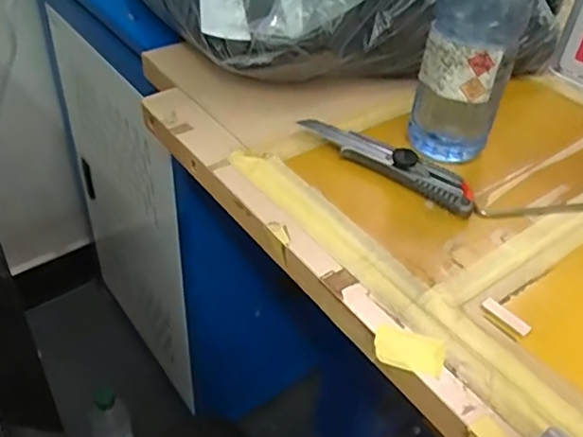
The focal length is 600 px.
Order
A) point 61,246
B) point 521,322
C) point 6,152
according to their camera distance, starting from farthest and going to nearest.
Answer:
point 61,246 > point 6,152 > point 521,322

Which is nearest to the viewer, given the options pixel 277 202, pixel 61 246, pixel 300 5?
pixel 277 202

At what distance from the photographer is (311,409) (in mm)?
1222

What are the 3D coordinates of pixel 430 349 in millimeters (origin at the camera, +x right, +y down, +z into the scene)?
(88, 83, 377)

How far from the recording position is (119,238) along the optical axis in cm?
137.1

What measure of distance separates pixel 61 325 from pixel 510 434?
1.176 meters

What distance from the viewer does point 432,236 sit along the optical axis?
1.490 feet

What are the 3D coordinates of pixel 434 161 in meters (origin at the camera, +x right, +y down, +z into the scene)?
(0.125, -0.050, 0.520)

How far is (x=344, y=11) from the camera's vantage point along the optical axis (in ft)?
1.724

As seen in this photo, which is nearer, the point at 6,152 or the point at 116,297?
the point at 6,152

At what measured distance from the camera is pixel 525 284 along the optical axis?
1.364 ft

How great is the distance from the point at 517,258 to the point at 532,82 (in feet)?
0.970

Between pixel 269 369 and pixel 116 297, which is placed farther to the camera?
pixel 116 297

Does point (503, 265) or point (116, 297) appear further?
point (116, 297)

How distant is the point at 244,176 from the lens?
50.6 cm

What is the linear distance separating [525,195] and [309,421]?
86.4 cm

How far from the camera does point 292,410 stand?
121.9 cm

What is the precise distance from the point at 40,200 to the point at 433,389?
1069 mm

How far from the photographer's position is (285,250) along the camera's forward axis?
44.8cm

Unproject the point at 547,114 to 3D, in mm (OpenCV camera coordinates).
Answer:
(261, -106, 606)

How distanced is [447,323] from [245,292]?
57.8cm

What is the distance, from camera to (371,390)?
1.202 metres

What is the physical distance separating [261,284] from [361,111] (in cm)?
40.4
